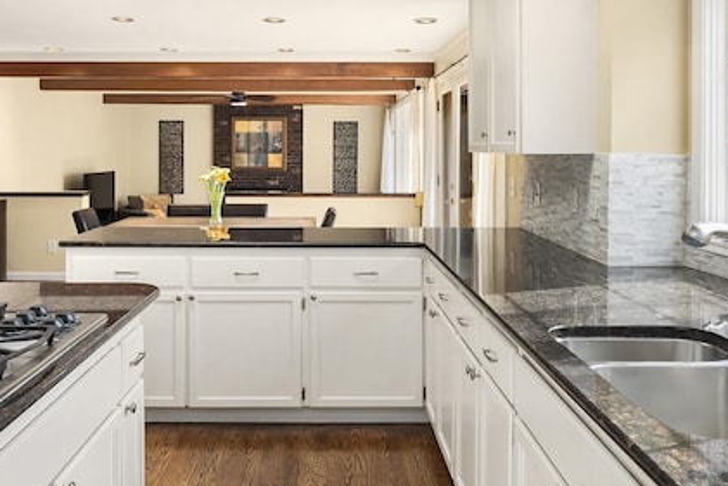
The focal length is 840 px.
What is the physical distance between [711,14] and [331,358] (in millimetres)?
2201

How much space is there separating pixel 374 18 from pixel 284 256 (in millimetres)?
2454

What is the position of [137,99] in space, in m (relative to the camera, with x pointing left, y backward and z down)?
(3.56, -13.03, -2.25)

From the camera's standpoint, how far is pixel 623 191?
10.4 ft

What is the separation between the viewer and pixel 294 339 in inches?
158

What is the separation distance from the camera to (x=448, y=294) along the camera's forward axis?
319 cm

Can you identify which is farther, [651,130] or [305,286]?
[305,286]

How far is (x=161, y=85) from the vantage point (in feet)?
32.3

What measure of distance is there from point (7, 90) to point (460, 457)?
310 inches

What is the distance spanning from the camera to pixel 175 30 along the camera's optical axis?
20.6ft

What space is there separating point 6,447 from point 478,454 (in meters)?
1.52

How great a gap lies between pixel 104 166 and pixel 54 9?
794 cm

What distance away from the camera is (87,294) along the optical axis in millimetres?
2341

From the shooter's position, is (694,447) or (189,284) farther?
(189,284)

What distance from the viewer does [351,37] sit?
6.61m

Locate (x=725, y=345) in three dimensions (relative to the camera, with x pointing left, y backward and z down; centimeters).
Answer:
(-82, -196, 23)

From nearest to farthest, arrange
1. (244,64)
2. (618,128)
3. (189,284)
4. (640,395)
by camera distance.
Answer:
(640,395)
(618,128)
(189,284)
(244,64)

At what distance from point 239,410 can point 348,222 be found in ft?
20.7

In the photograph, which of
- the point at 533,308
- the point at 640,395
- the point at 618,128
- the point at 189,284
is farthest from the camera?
the point at 189,284

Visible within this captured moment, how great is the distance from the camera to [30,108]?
9.84 metres

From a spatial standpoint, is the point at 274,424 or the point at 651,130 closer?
the point at 651,130

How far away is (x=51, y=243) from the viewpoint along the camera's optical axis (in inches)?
343

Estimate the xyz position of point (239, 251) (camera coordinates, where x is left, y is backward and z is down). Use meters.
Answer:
(0.58, -3.92, 0.04)
